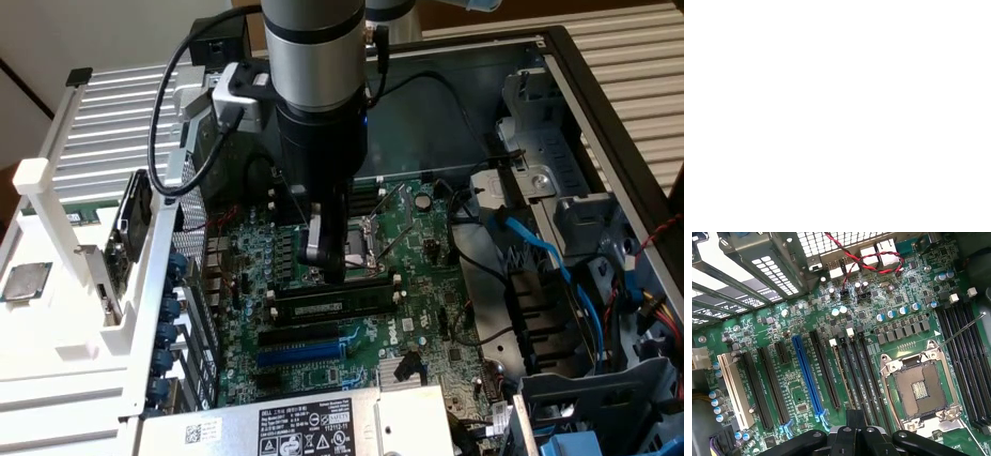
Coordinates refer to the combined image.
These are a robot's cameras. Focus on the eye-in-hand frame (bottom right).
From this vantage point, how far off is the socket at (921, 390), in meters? approx. 0.210 m
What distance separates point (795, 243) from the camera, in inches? approx. 5.7 in
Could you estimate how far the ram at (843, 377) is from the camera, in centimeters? approx. 20.8 cm
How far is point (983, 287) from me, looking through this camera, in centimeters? approx. 19.5 cm
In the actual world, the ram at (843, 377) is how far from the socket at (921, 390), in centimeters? approx. 9.0 cm
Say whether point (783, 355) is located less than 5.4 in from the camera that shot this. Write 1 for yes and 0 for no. 0
